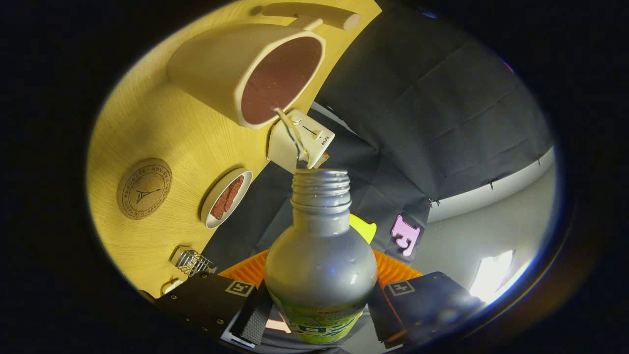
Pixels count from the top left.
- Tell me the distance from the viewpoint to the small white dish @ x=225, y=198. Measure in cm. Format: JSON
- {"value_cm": 33.8}
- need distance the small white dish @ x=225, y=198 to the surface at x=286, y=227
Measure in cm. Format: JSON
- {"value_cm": 39.2}
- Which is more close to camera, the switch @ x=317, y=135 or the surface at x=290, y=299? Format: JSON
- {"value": "surface at x=290, y=299"}
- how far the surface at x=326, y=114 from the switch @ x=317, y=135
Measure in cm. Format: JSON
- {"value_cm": 67.4}
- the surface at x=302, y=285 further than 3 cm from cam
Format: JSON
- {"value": true}
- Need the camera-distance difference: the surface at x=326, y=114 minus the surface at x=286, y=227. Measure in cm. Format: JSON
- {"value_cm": 29.1}
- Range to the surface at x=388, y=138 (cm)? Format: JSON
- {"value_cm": 95.2}
